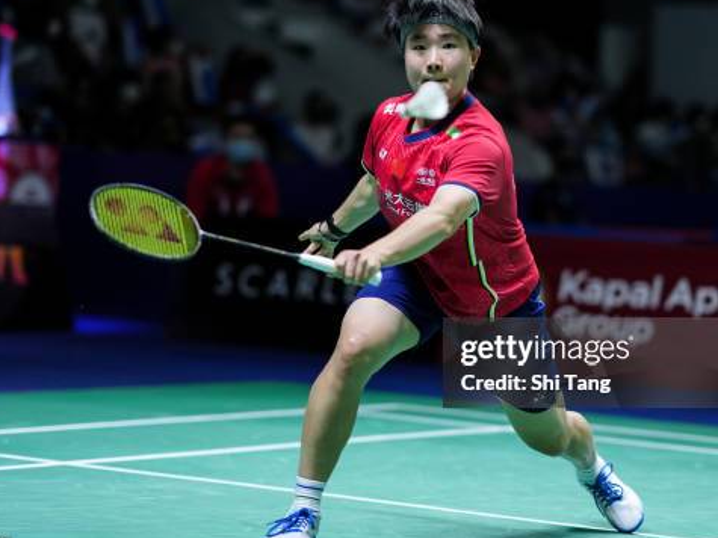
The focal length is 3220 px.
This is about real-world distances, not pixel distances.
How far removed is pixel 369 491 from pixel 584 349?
8.61 m

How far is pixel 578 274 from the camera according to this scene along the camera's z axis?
74.7 ft

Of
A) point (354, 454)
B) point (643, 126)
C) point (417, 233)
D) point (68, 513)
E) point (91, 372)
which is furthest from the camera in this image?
point (643, 126)

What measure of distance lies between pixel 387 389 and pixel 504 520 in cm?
901

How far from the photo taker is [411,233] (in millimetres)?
10192

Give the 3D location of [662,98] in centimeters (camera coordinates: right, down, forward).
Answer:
(445, -249, 4718)

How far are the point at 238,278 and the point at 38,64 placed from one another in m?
6.93

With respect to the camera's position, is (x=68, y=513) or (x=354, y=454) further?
(x=354, y=454)

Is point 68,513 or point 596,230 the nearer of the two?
point 68,513

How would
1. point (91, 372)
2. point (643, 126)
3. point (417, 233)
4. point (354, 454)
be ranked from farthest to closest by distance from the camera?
point (643, 126)
point (91, 372)
point (354, 454)
point (417, 233)

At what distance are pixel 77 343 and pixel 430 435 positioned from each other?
8.42 m

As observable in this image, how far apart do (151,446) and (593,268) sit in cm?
734

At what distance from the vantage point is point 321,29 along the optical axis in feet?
139

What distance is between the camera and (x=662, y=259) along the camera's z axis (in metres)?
22.0

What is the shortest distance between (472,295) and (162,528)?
1.44 meters

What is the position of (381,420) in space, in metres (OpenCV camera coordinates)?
(0.13, 0.87, 18.40)

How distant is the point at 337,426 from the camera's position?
35.5 feet

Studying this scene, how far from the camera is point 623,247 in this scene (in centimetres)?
2241

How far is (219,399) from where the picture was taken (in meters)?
19.8

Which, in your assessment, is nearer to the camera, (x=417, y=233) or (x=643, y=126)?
(x=417, y=233)

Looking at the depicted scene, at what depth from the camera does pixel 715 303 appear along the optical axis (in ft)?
70.6

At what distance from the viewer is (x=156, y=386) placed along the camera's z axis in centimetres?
2095

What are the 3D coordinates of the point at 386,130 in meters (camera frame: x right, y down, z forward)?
(0.10, -0.49, 11.39)
